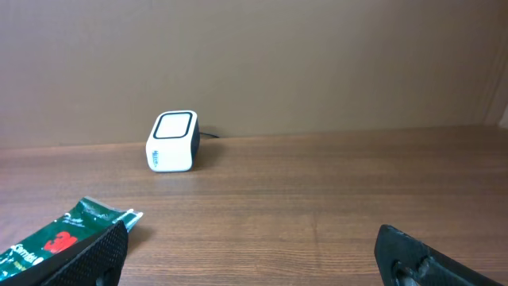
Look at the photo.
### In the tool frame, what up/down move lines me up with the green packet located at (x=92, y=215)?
down: 7.2 inches

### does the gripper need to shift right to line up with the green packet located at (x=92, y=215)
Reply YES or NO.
NO

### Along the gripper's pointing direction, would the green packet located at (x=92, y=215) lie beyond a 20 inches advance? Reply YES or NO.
NO

